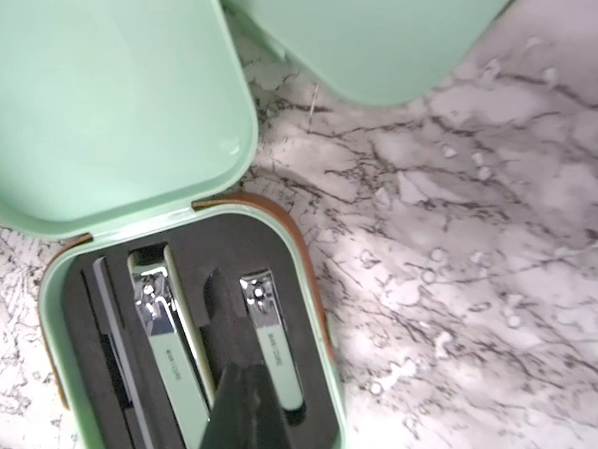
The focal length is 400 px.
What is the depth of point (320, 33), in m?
0.122
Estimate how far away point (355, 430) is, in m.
0.160
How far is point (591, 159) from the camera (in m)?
0.137
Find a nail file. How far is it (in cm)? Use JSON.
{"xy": [98, 266], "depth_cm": 15.4}
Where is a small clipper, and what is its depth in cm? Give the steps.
Location: (259, 290)
Edge pixels: (254, 273), (289, 410)
Apparent size = √((289 − 254)² + (410 − 273)²) = 141 px
True size ≈ 5.2 cm
Depth = focal length × true size / apparent size = 400 × 5.2 / 141 = 14.8 cm
